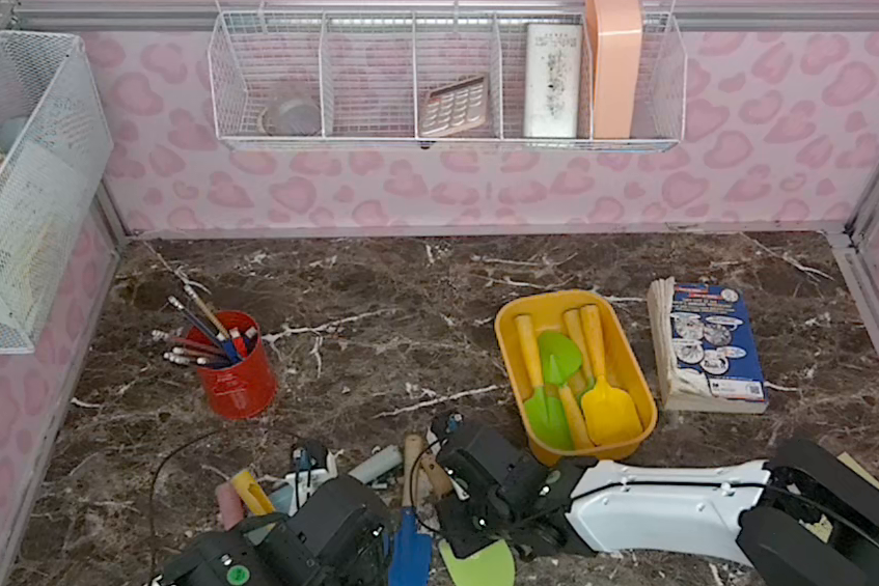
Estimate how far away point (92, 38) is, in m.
1.03
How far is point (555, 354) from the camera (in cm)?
105.1
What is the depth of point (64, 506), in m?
0.95
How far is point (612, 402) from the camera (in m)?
1.02
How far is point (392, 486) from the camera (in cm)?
95.8
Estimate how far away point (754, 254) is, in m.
1.21
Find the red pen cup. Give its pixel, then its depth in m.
(241, 387), 0.964 m
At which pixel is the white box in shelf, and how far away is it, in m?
(554, 54), 0.935 m
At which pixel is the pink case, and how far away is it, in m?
(611, 3), 0.833 m
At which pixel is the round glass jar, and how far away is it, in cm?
(293, 110), 94.5 cm
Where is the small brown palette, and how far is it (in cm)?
(446, 108), 96.8 cm
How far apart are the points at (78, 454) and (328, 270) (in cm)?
42.6
